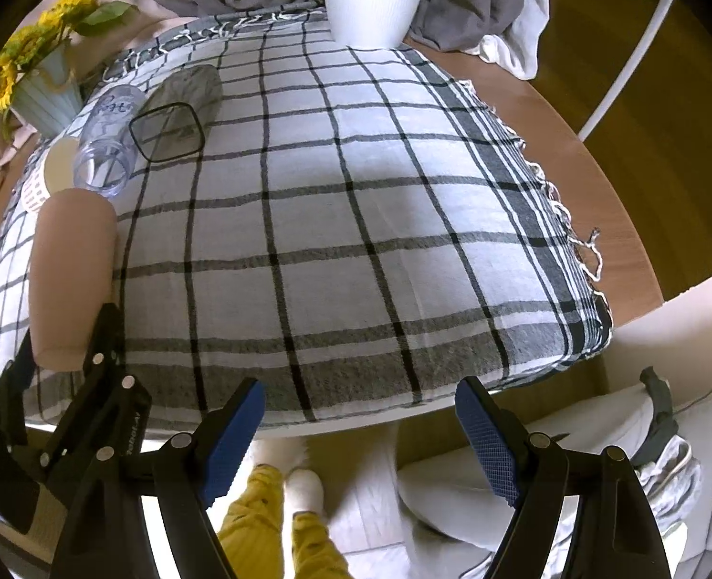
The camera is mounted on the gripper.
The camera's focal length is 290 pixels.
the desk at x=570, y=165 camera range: 0.256 m
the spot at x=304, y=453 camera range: 0.810 m
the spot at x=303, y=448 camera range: 0.813 m
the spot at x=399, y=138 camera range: 0.228 m
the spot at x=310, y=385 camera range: 0.150 m
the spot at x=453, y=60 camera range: 0.331 m
